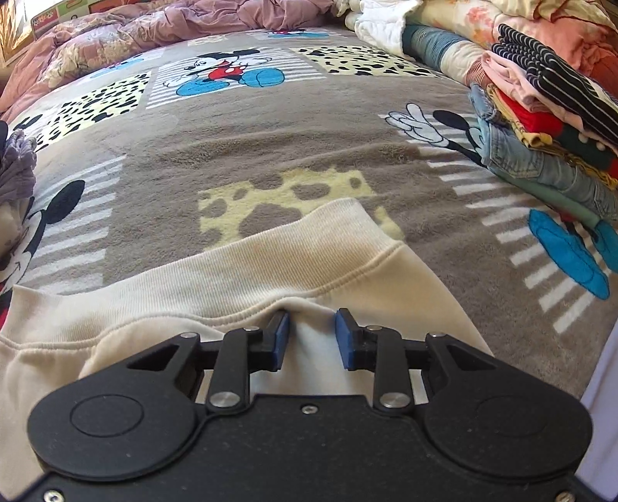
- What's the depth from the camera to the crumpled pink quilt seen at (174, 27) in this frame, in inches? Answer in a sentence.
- Looking through the camera, the crumpled pink quilt seen at (174, 27) is about 29.3 inches away.
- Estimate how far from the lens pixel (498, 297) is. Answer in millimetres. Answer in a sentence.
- The depth of pixel (498, 297) is 175 millimetres.
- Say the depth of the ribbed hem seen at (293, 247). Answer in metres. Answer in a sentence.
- In this image, the depth of the ribbed hem seen at (293, 247) is roughly 0.169 metres.
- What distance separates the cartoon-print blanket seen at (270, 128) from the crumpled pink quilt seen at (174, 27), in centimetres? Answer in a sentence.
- The real-world distance between the cartoon-print blanket seen at (270, 128) and the crumpled pink quilt seen at (174, 27) is approximately 94.5 centimetres.
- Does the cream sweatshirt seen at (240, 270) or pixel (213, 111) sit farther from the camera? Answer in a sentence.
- Of the cream sweatshirt seen at (240, 270) and pixel (213, 111), the more remote from the camera is pixel (213, 111).
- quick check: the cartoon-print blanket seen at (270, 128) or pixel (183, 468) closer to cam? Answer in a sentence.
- Measured from the camera, the closer of the cartoon-print blanket seen at (270, 128) and pixel (183, 468) is pixel (183, 468).
